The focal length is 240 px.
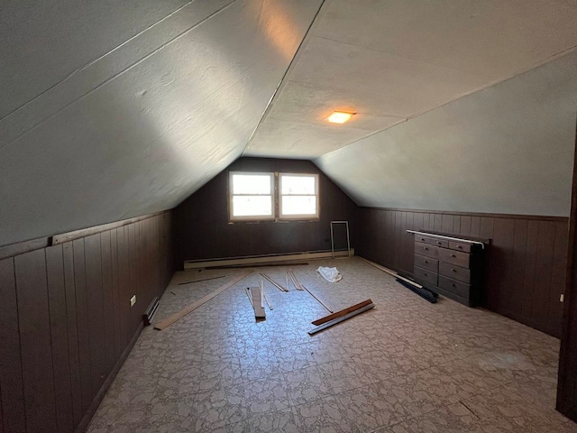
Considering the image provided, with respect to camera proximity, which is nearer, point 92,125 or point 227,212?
point 92,125

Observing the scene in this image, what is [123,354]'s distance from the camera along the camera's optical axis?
2.01 metres

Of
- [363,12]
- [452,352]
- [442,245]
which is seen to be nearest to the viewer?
[363,12]

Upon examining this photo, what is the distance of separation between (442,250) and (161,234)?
417 cm

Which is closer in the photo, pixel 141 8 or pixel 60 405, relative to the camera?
pixel 141 8

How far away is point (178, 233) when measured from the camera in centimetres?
470

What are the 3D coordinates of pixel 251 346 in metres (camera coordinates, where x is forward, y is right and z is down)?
(2.24, -0.36, 1.24)

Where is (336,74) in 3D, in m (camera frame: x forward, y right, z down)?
(1.71, 0.35, -1.03)

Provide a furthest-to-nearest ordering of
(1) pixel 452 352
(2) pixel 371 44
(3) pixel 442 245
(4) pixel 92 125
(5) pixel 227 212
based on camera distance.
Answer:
1. (5) pixel 227 212
2. (3) pixel 442 245
3. (1) pixel 452 352
4. (2) pixel 371 44
5. (4) pixel 92 125

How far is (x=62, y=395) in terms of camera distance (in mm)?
1249

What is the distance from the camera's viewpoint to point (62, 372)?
1257 mm

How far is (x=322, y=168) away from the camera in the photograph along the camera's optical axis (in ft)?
17.3

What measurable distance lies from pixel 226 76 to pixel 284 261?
4346 mm

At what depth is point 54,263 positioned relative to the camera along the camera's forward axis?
1.24 metres

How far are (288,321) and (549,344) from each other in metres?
2.54

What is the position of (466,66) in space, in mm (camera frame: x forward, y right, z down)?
(1548, 1170, -986)

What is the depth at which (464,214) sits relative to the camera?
3318 millimetres

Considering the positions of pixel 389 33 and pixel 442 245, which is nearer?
pixel 389 33

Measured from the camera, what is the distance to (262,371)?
191 cm

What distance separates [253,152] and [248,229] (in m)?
1.64

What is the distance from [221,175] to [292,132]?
2.28 meters

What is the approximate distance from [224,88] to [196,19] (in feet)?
1.95

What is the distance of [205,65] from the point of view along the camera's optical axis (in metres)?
1.01
